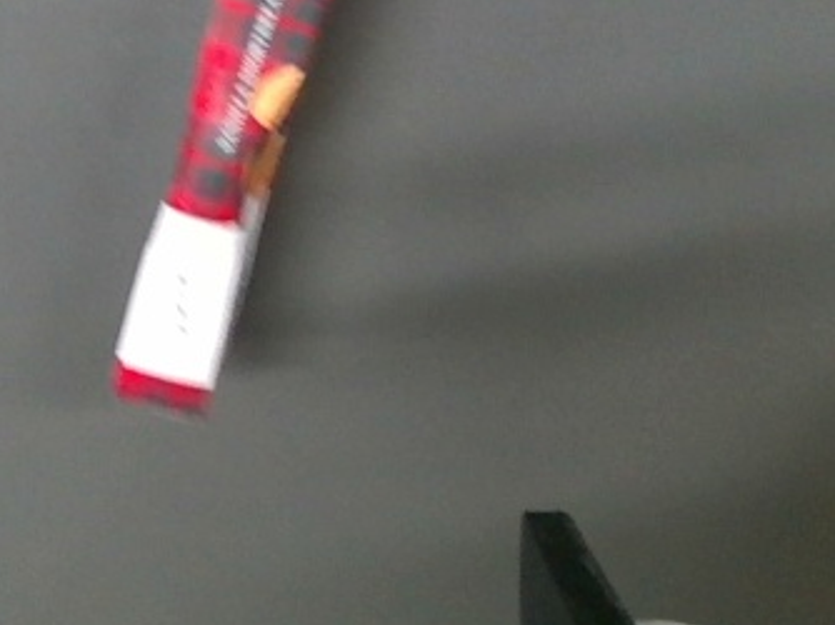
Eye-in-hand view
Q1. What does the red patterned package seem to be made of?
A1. It seems to be made of a thin packaging material, such as paperboard or plastic film.

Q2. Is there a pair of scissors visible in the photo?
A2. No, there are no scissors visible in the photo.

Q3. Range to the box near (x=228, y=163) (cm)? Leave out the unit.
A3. 38.7

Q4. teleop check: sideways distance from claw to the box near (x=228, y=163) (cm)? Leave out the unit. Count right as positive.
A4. -1.6

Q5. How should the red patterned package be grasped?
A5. Gently across its narrow sides, without crushing it.

